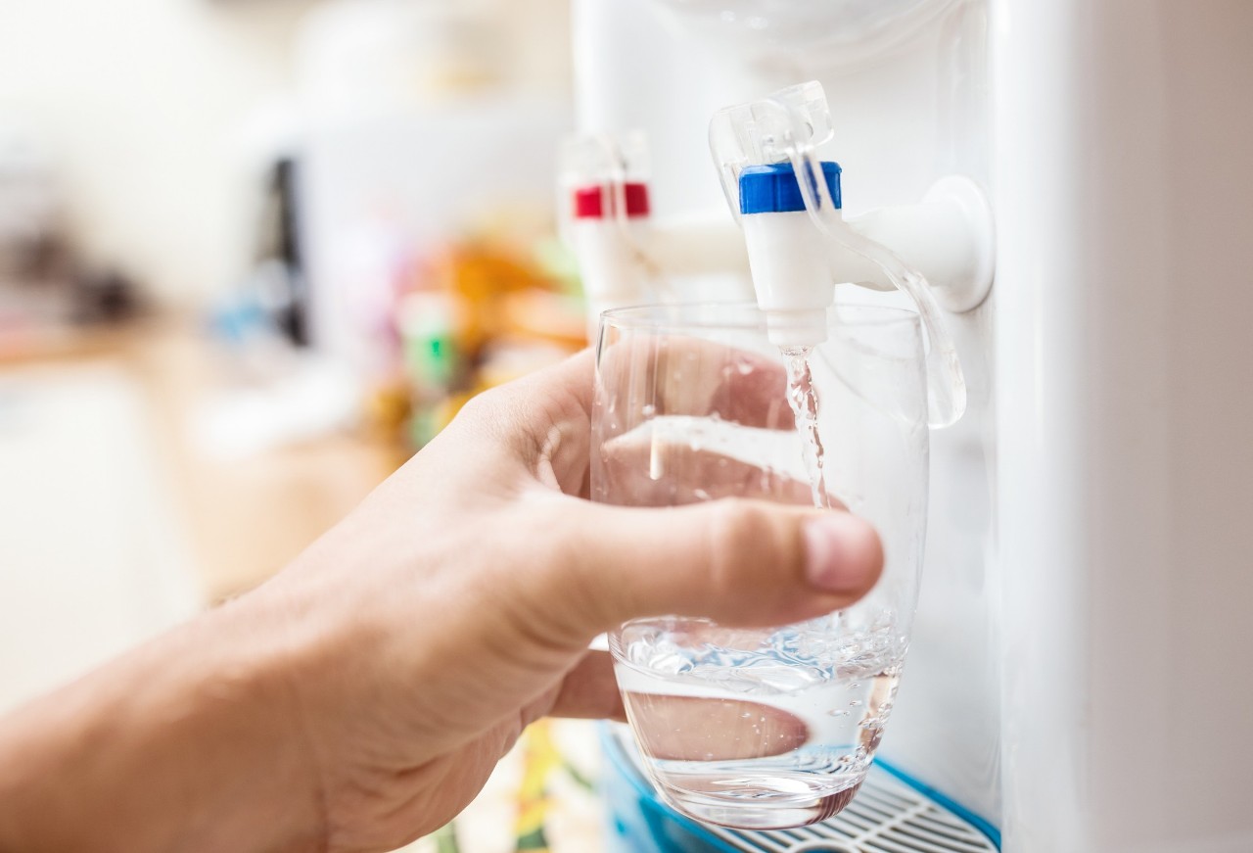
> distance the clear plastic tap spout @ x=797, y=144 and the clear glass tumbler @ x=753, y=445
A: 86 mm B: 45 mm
A
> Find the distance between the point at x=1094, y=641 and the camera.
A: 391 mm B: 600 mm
A
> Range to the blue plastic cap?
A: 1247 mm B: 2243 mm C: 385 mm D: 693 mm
C
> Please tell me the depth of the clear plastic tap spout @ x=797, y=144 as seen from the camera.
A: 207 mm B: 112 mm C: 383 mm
C
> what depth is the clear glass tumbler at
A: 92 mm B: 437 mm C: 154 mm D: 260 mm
B
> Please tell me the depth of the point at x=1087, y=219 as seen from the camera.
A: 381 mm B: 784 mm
A
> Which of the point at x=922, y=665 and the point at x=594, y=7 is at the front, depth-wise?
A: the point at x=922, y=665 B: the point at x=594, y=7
A
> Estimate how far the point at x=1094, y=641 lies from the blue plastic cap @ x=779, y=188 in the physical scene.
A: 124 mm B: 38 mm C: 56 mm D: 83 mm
A
